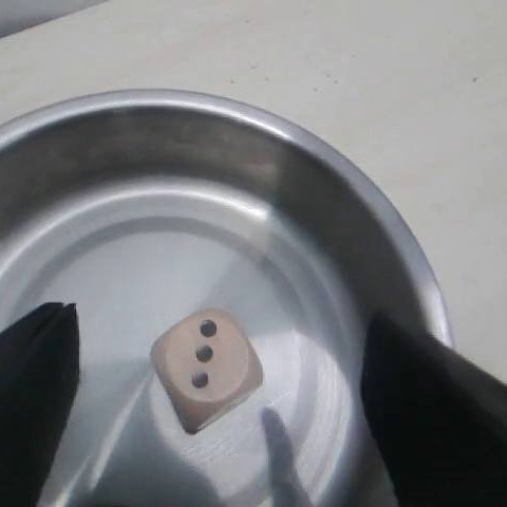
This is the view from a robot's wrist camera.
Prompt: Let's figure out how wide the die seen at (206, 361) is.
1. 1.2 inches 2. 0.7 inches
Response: 1

